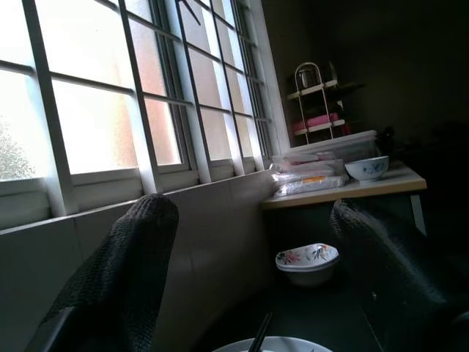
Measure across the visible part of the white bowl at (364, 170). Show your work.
Physical size: about 10.1 cm
Edge pixels: (349, 173), (387, 167)
Size in the image = sqrt((387 - 349)^2 + (173 - 167)^2) = 38 px
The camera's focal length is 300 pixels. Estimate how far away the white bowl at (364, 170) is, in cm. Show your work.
Distance = focal length * physical size / size in the image = 300 * 10.1 / 38 = 79.7 cm
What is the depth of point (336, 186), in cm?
83.2
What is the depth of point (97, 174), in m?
0.496
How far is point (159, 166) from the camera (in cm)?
64.5
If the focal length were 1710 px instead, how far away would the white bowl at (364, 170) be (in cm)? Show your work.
Distance = focal length * physical size / size in the image = 1710 * 10.1 / 38 = 454.5 cm
